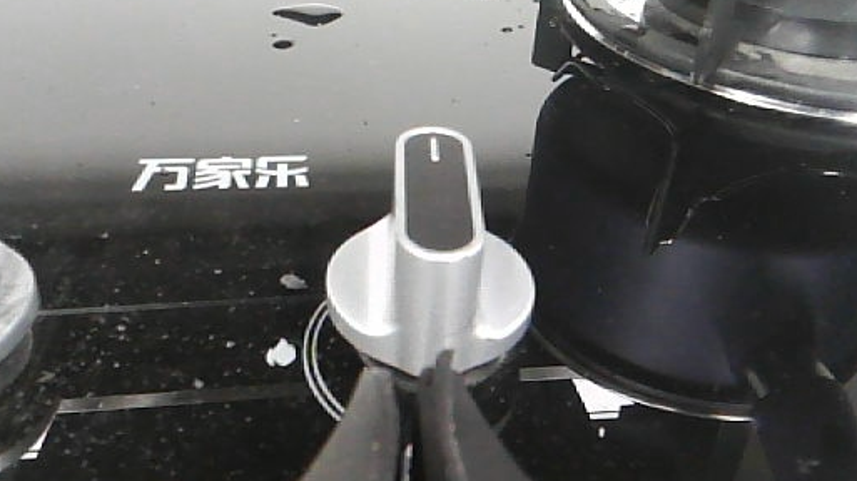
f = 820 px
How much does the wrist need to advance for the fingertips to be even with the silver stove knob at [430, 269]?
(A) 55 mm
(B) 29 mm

B

